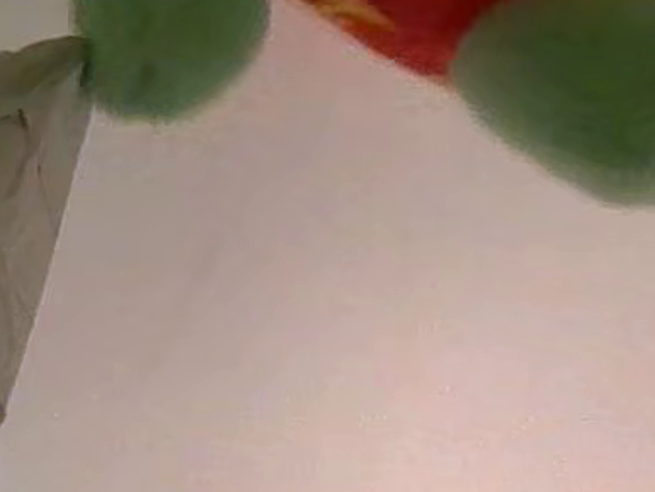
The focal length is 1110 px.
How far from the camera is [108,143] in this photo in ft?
0.680

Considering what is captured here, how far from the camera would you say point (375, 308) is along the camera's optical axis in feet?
0.762

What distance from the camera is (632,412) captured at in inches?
10.26

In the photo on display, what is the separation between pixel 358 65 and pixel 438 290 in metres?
0.051

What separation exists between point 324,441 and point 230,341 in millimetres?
30

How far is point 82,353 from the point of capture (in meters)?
0.213

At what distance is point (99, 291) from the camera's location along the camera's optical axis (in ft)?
0.695

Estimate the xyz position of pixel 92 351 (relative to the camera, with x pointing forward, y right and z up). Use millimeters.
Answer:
(213, -44, -19)

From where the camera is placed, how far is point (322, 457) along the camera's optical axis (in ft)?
0.768

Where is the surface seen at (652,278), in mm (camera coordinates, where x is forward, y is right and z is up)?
(256, 76, -7)

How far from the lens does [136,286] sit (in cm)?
21.4

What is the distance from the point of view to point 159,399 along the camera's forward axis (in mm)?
219

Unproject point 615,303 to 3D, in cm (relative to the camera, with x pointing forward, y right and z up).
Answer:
(25.4, 6.7, -1.3)

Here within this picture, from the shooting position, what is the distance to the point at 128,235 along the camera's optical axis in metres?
0.212
